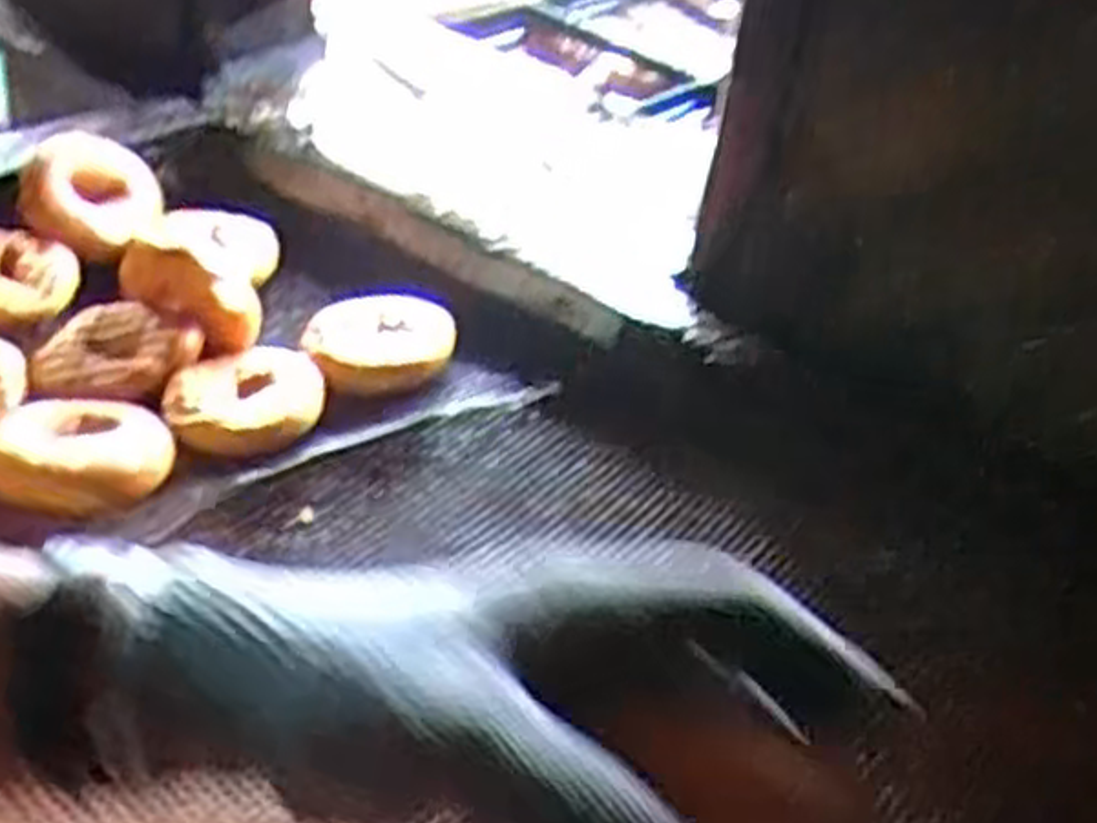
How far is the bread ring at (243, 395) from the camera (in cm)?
89.1
